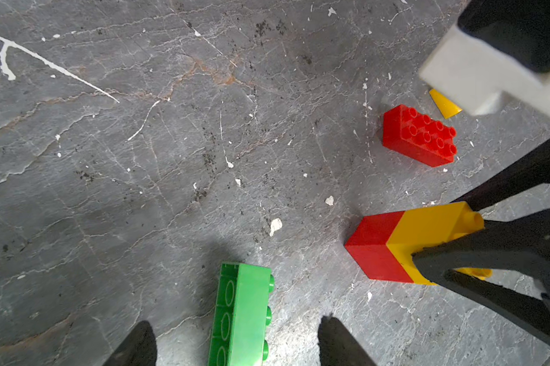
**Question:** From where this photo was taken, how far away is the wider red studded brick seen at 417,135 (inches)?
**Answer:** 9.8 inches

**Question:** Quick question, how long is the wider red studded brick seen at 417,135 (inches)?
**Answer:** 2.8 inches

